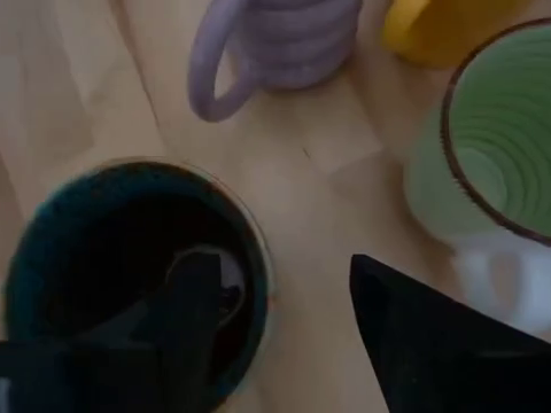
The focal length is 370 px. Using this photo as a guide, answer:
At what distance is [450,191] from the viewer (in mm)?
149

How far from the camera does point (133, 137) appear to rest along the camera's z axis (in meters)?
0.258

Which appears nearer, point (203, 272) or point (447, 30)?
point (203, 272)

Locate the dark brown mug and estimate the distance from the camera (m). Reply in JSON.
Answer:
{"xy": [118, 252], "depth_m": 0.180}

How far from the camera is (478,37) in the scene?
0.216 metres

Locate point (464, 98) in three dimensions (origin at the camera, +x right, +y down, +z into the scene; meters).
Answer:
(0.076, -0.044, 0.153)

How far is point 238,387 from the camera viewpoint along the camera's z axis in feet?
0.389

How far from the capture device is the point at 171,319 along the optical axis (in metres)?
0.066

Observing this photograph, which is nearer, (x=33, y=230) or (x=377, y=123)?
(x=33, y=230)

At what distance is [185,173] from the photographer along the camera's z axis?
13.4 cm

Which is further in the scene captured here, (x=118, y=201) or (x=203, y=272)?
(x=118, y=201)

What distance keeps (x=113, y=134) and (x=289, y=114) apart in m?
0.126

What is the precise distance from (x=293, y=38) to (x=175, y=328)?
175 mm

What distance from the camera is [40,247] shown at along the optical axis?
13.6cm

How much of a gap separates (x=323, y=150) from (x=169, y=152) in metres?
0.105

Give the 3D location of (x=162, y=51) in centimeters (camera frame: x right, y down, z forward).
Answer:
(-8.3, -11.4, 27.0)

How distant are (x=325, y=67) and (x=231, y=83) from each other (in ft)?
0.224

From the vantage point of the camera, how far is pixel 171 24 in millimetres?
274
